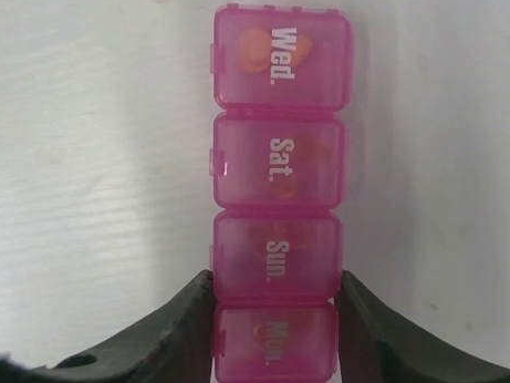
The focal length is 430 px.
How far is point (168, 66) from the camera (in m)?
0.142
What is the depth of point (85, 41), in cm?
14.0
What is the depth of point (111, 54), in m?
0.141
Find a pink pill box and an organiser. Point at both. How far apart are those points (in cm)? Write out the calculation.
Pink pill box: pixel (278, 59), depth ≈ 12.1 cm
Organiser: pixel (278, 342), depth ≈ 13.4 cm
Gap in the image plane ≈ 8.3 cm
Depth gap = 13.4 - 12.1 = 1.3 cm
Total distance = √(gap in the image plane² + depth gap²) = √(8.3² + 1.3²) = 8.4 cm
